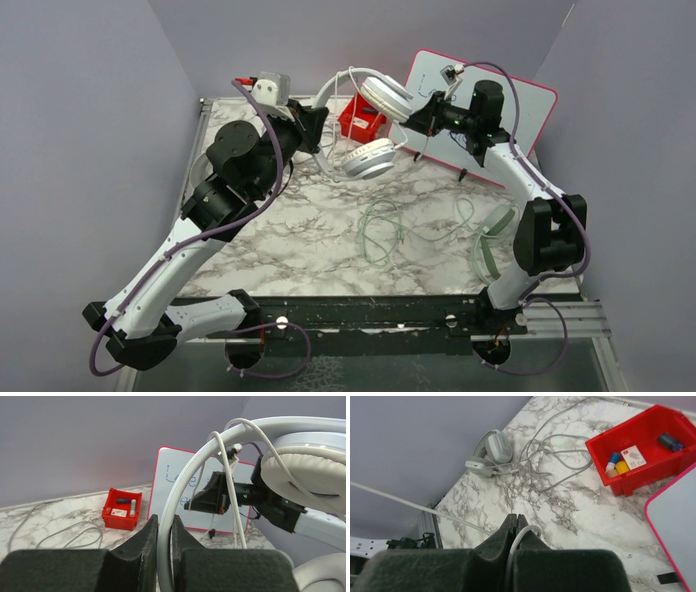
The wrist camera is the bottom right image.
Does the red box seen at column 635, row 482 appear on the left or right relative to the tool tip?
Right.
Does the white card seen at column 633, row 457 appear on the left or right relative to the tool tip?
Right.
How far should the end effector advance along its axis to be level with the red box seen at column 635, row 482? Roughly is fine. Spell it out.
Six inches.
